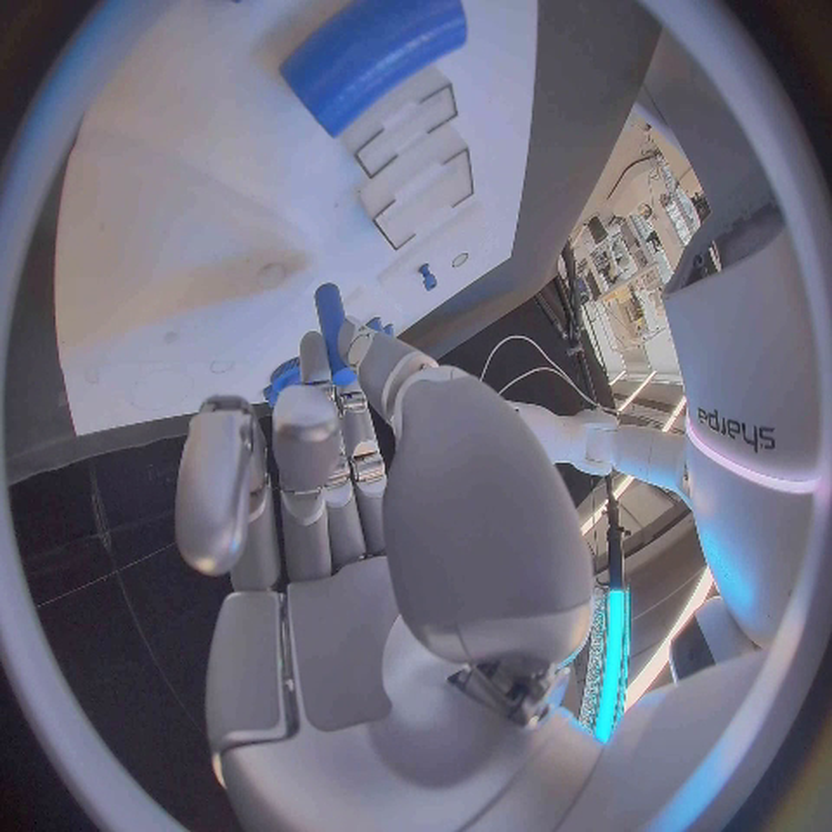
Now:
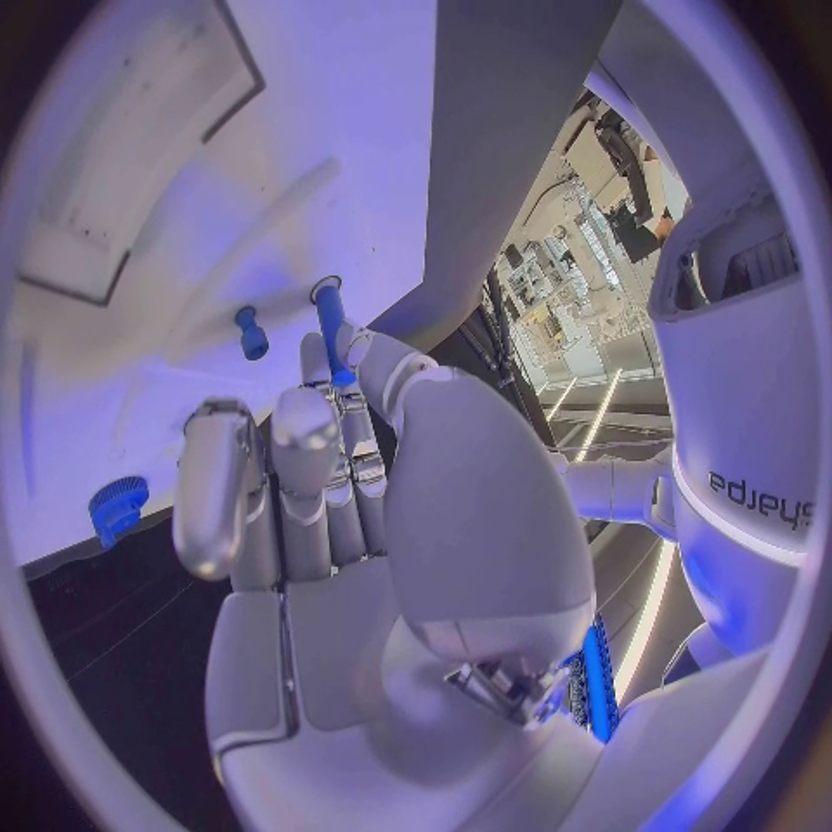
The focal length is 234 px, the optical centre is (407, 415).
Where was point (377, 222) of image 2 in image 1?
[488, 225]
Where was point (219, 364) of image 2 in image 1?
[394, 290]
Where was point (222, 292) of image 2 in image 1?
[415, 252]
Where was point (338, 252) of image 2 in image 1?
[467, 239]
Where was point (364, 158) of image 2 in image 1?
[487, 198]
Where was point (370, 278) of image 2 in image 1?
[479, 253]
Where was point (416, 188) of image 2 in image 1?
[510, 207]
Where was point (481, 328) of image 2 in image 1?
[555, 297]
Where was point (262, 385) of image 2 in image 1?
[404, 310]
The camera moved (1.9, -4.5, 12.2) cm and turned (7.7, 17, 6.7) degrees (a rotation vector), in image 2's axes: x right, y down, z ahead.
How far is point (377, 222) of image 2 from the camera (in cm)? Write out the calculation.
Match in image 1: (488, 225)
Lens distortion: too large to triangulate
Depth by eye ~ 12.1 cm
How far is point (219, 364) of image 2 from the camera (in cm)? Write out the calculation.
Match in image 1: (394, 290)
Lens distortion: too large to triangulate
Depth by eye ~ 11.5 cm
